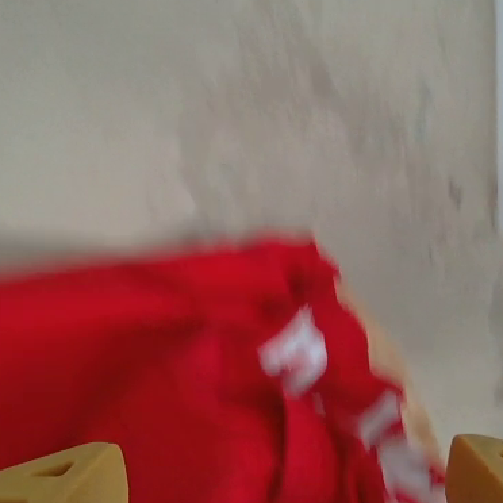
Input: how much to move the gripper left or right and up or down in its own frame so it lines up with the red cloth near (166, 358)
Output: 44 mm left, 50 mm down
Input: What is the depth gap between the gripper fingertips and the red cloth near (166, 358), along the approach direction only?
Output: 99 mm
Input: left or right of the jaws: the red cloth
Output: left
